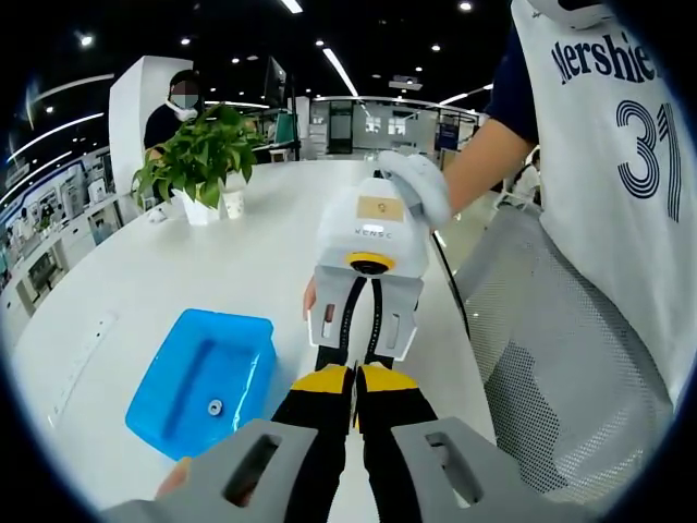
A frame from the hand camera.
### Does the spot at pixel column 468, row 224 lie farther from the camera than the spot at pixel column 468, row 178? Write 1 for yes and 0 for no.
1

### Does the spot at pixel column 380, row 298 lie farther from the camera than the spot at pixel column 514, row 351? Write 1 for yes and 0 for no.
0

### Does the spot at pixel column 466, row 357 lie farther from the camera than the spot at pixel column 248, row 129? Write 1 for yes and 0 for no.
0

